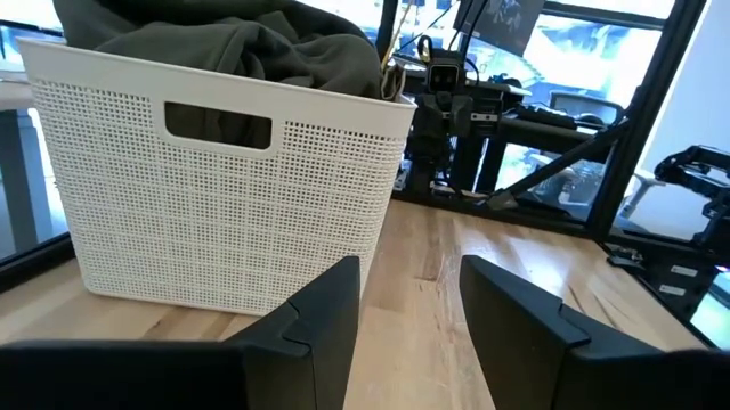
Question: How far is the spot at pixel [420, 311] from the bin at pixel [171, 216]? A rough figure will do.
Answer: Close to 272 mm.

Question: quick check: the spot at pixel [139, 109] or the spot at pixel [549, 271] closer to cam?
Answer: I'd say the spot at pixel [139, 109].

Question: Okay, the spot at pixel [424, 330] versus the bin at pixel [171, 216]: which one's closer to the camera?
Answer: The bin at pixel [171, 216], by the look of it.

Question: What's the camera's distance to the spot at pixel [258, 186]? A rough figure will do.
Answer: About 285 mm.

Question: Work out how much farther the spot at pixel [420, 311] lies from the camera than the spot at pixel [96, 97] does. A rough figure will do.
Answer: Looks like 156 mm.

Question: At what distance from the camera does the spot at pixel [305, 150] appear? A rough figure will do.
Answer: Roughly 271 mm.

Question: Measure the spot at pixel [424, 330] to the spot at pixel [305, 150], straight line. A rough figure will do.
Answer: Estimated: 231 mm.

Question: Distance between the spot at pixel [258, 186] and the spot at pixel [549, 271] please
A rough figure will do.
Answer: The distance is about 480 mm.

